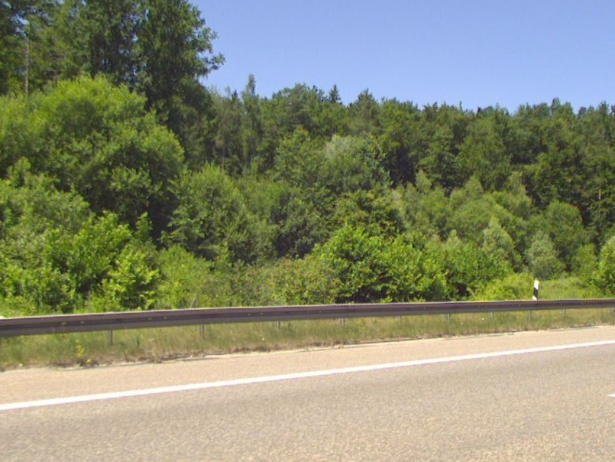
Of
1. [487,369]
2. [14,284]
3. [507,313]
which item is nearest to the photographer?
[487,369]

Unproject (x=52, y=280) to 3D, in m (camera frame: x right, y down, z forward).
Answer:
(-8.75, 1.63, 25.72)

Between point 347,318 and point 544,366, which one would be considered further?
point 347,318

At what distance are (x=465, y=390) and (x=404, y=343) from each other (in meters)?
6.59

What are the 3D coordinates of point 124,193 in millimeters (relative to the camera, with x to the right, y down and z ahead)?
(-10186, -1966, 42144)

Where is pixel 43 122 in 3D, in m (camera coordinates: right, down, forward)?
(-13.97, -5.48, 40.06)

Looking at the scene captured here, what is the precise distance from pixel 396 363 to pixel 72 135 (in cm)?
3315

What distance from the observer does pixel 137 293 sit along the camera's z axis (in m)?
27.7

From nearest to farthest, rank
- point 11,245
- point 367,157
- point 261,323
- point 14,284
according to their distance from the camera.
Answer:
point 261,323 < point 14,284 < point 11,245 < point 367,157

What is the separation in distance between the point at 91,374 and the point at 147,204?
32.7 meters

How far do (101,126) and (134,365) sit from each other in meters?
33.1

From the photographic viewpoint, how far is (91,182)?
41.5 meters

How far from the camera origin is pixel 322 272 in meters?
33.0

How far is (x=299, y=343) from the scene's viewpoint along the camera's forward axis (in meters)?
15.4

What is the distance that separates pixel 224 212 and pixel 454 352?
124 ft

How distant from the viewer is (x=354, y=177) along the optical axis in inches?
2270

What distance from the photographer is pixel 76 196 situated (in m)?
36.2

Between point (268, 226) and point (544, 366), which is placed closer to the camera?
point (544, 366)

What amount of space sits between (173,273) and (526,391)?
24.2 metres

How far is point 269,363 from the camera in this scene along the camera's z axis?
12478mm

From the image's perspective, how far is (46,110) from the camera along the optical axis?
142 ft

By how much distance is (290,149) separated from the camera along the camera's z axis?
195 feet

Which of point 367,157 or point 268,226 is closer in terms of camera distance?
point 268,226
